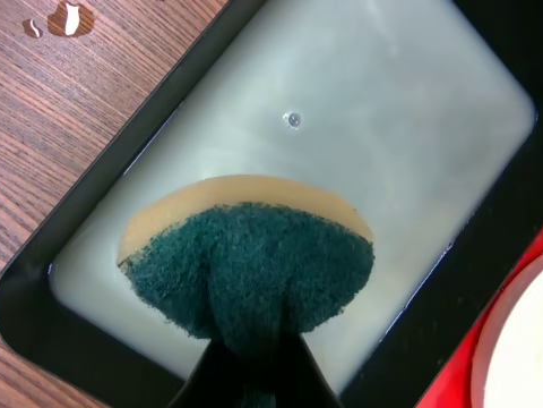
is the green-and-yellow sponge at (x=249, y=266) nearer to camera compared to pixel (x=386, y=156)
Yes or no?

yes

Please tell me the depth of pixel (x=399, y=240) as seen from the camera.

217 mm

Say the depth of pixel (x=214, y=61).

178 mm

